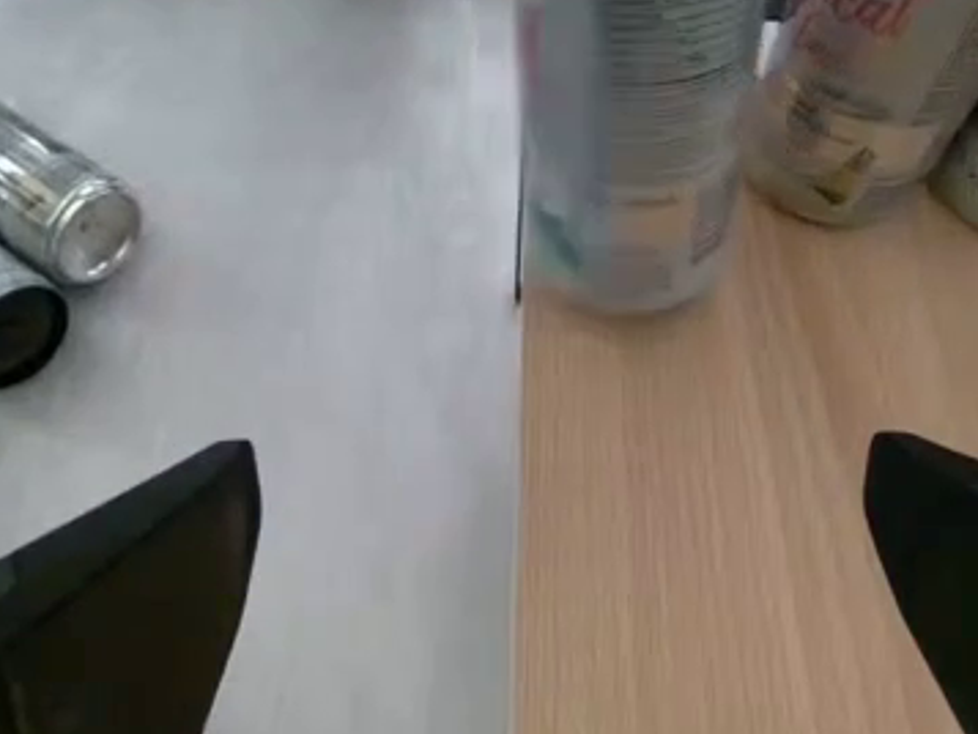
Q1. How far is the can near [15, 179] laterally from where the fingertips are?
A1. 0.226 metres left.

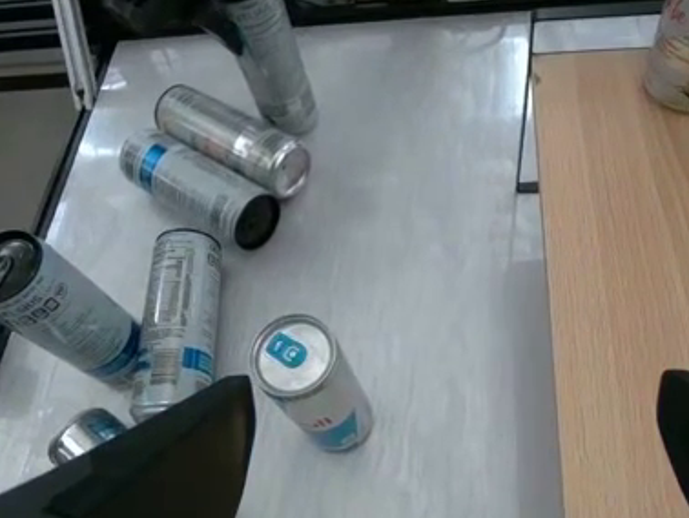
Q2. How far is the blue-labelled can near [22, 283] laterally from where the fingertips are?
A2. 0.241 metres left.

